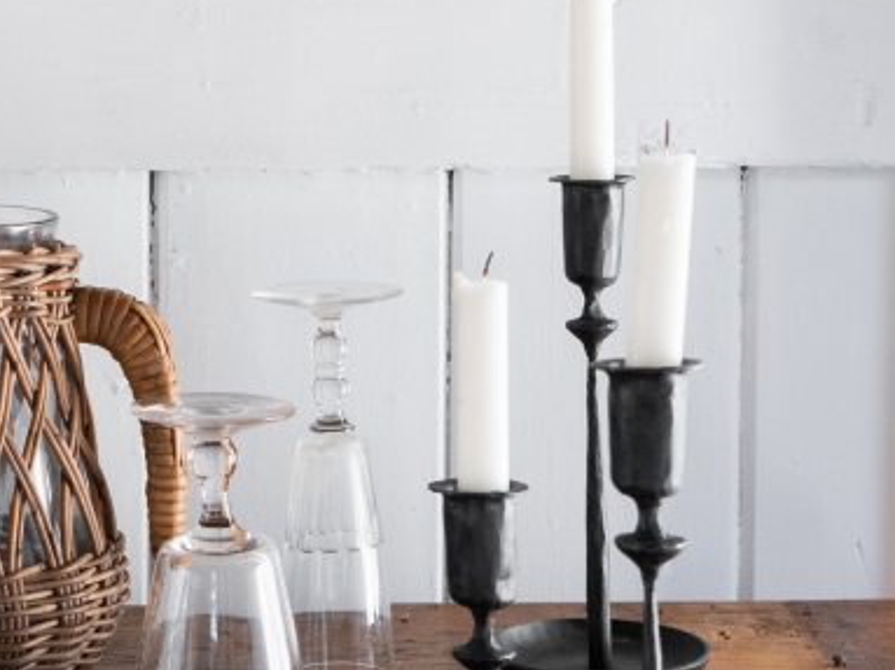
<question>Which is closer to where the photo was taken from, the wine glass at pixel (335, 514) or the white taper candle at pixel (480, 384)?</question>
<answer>white taper candle</answer>
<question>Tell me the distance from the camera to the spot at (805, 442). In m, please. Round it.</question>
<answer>1.5</answer>
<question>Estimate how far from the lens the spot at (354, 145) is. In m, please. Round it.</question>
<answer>1.5</answer>
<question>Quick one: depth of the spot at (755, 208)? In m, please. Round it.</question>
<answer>1.5</answer>
